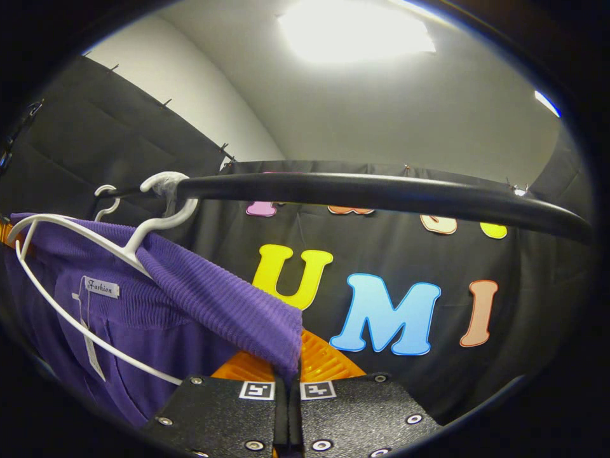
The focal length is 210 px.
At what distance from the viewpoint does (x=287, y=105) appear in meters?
2.166

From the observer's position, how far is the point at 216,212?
0.995m

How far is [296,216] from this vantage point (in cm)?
88.1

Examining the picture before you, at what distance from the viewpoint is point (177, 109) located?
49.39 inches

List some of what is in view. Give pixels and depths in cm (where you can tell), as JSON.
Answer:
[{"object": "black rail", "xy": [389, 194], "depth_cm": 8.7}, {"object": "white hanger", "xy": [130, 254]}]

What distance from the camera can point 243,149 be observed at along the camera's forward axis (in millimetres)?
2288

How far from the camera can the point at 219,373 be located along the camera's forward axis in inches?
2.74

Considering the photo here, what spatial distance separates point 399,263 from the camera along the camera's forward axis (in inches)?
26.01

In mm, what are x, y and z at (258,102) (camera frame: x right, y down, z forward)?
(-583, -1941, 2205)

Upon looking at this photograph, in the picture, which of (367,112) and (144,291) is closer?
(144,291)

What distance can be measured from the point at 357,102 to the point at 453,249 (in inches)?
82.30

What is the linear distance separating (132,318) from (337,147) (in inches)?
120.14

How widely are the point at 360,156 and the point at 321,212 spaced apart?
91.51 inches

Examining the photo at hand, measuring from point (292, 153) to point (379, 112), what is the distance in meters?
1.702

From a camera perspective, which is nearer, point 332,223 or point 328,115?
point 332,223

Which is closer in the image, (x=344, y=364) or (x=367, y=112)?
(x=344, y=364)

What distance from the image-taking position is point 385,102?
5.556 feet

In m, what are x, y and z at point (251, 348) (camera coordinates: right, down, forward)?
(-0.027, 0.071, 0.087)
